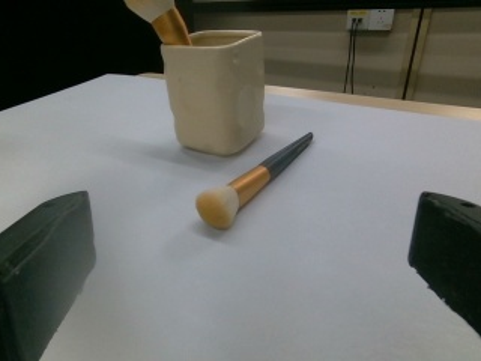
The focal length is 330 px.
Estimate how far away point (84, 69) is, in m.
1.03
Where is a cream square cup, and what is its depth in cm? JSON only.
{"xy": [214, 91], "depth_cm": 29.2}
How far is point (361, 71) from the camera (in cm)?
141.1
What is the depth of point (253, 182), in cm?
26.5
